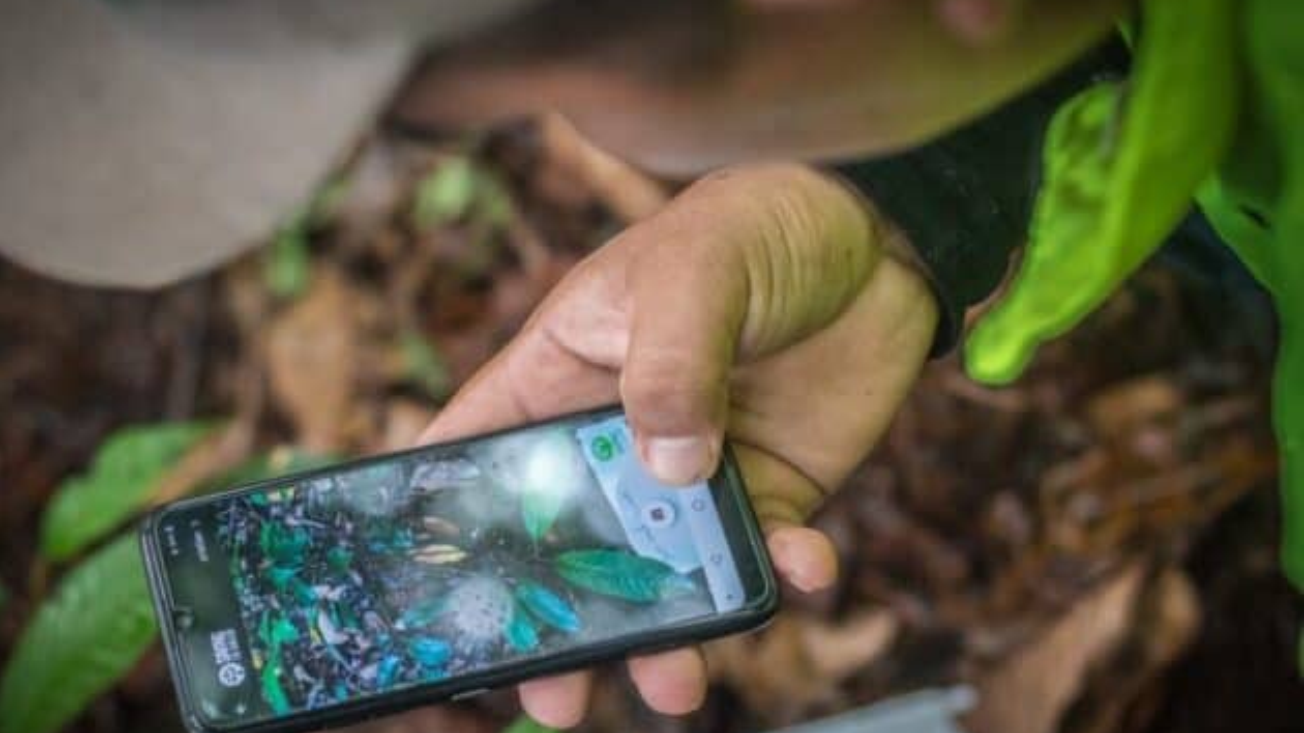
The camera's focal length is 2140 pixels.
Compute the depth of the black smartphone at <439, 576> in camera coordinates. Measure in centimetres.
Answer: 54 centimetres.
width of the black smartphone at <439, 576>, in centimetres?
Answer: 6 centimetres.
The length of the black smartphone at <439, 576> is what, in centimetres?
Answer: 15 centimetres.
